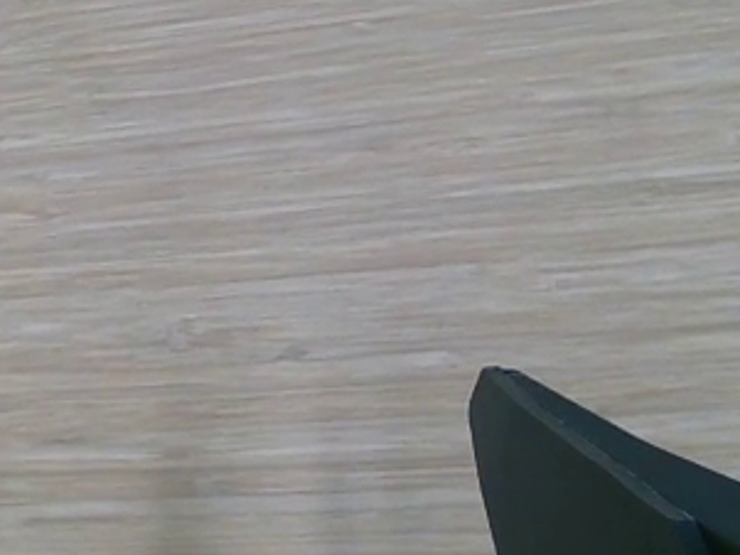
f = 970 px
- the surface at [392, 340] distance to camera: 287 millimetres
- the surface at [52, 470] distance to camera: 273 millimetres
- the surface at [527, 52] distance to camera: 332 millimetres
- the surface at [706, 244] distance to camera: 295 millimetres
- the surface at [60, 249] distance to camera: 309 millimetres
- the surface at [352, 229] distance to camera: 305 millimetres
